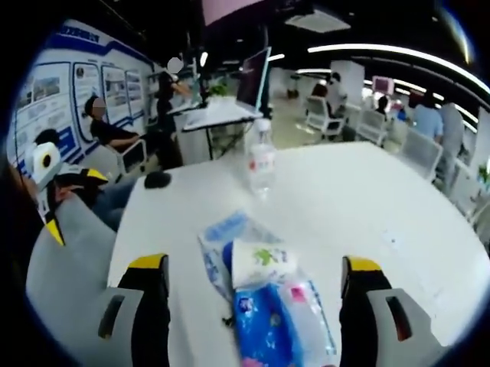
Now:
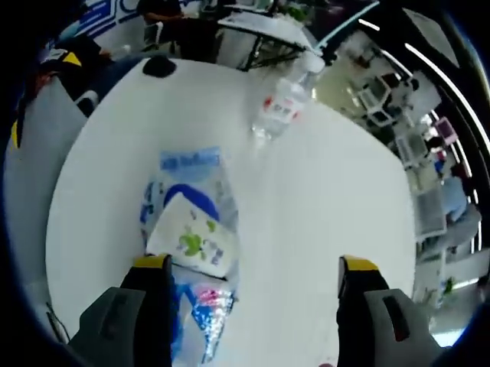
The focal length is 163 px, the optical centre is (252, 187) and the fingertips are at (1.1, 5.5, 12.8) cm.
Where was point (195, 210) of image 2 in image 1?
[252, 243]
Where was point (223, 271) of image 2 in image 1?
[293, 264]
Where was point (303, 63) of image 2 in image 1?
[257, 128]
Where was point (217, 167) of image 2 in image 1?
[247, 220]
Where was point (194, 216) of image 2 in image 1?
[255, 244]
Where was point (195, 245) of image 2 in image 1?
[266, 255]
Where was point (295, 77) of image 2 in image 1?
[257, 140]
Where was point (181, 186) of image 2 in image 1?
[230, 242]
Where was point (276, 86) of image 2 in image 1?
[252, 151]
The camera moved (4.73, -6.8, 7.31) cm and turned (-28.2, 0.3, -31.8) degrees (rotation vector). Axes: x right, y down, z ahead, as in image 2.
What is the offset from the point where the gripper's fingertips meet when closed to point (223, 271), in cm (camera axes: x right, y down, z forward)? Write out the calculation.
Match in image 1: (293, 264)
Lens distortion: noticeable, but triangulation still works here
Without the rotation = (293, 264) rotated by (28.2, -0.3, 31.8) degrees = (267, 191)
Disparity in y = 191 - 271 = -80 px
Pixels from centre = 191 - 187 = 4 px
Depth = (focal length * move down - pixels from centre * move ahead) / disparity = (163 * (-6.8) - 4 * 7.31) / (-80) = (-1108.4 - 29.24) / (-80) = -1137.64 / (-80) = 14.2 cm
Right of the camera ~ -2.9 cm
Down from the camera ~ 8.2 cm
From the fingertips = (right, down, depth) - fingertips = (-2.9, 8.2, 14.2) - (1.1, 5.5, 12.8) = (-4.0, 2.7, 1.4) cm
Is that point where the fingertips would close? no
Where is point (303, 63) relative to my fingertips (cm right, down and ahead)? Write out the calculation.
Match in image 1: (257, 128)
Lens distortion: too large to triangulate
Depth by eye ~ 15.5 cm
Right of the camera ~ 6.4 cm
Down from the camera ~ -15.8 cm
From the fingertips = (right, down, depth) - fingertips = (6.4, -15.8, 15.5) - (1.1, 5.5, 12.8) = (5.3, -21.3, 2.7) cm
Is that point where the fingertips would close? no
